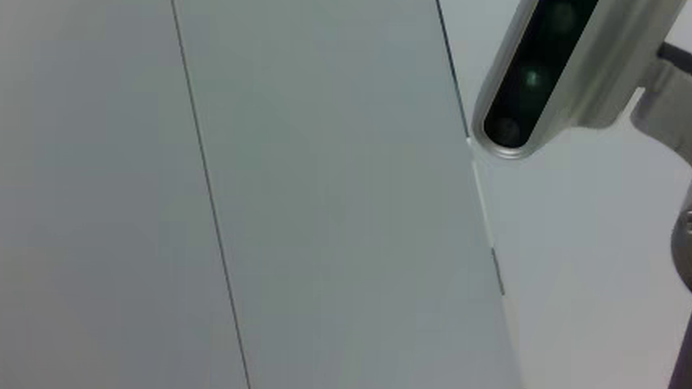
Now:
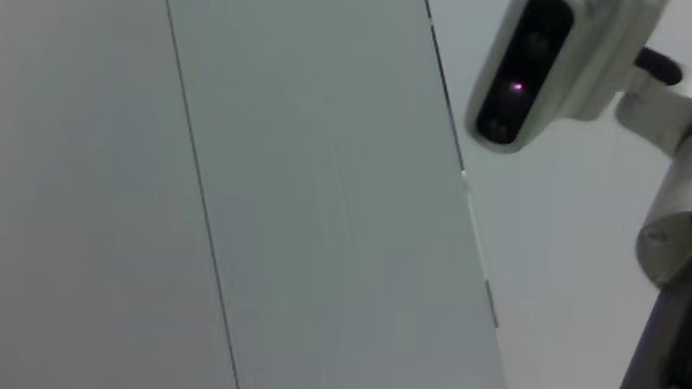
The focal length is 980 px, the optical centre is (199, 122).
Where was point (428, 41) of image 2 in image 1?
[432, 8]
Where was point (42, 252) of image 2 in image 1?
[45, 225]
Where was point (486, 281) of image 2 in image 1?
[492, 250]
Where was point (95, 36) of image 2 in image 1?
[95, 4]
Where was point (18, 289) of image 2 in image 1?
[21, 263]
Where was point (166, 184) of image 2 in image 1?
[170, 155]
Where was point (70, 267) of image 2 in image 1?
[73, 239]
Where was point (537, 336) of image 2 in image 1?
[544, 304]
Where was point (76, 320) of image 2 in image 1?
[81, 293]
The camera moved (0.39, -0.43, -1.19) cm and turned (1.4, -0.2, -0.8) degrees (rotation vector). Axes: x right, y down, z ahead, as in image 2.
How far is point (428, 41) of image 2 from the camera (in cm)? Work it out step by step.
Match in image 1: (432, 8)
Lens distortion: small
Corrected for the turn = (432, 8) rotated by (-1.4, 0.2, 0.8) degrees = (436, 35)
Disparity in x = 436 - 428 = 8 px, too small to triangulate
Depth ~ 91.6 cm
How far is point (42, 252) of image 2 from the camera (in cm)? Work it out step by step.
Match in image 1: (45, 225)
Lens distortion: small
Corrected for the turn = (45, 225) rotated by (-1.4, 0.2, 0.8) degrees = (46, 247)
Disparity in y = 247 - 252 = -5 px, too small to triangulate
Depth ~ 54.6 cm
